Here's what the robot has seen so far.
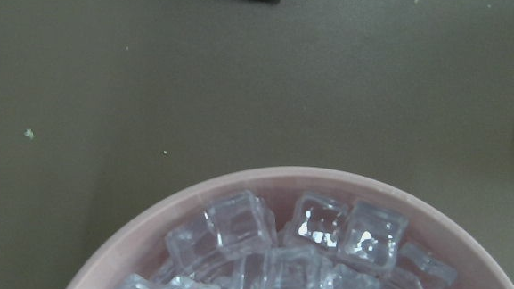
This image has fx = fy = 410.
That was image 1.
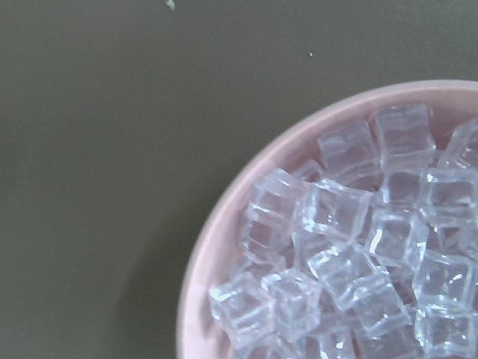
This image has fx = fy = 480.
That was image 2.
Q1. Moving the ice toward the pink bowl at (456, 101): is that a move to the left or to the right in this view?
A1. right

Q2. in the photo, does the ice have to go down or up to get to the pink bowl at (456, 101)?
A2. up

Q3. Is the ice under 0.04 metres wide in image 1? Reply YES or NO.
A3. YES

